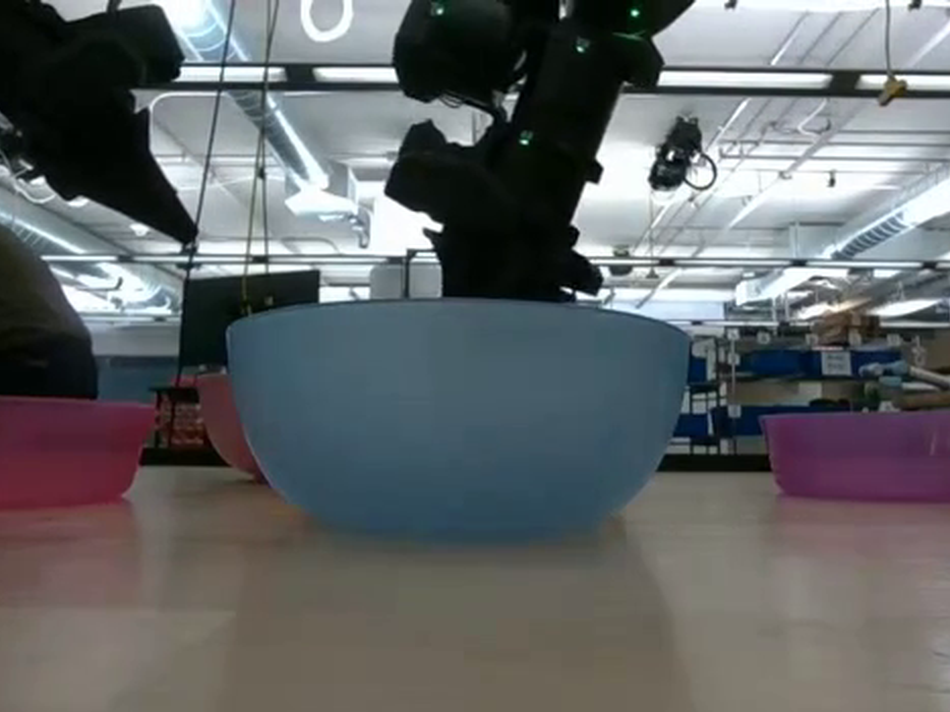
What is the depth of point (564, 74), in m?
0.374
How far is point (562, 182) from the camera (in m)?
0.380
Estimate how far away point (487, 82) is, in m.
0.395
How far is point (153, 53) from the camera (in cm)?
40.8
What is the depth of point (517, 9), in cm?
38.4
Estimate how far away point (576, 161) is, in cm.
37.8
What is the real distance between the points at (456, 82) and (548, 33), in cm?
5.9
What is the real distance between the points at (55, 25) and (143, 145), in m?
0.076
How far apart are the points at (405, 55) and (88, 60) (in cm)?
16.5
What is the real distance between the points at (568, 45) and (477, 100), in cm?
6.3
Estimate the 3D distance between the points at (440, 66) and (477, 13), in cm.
3.5
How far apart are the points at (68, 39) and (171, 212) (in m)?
0.107
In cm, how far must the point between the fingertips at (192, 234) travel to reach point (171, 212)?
2.2
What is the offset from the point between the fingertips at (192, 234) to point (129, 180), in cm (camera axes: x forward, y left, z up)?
-3.5, 2.3, 2.7
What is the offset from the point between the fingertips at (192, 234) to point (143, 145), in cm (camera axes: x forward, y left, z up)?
-3.8, 1.3, 4.7
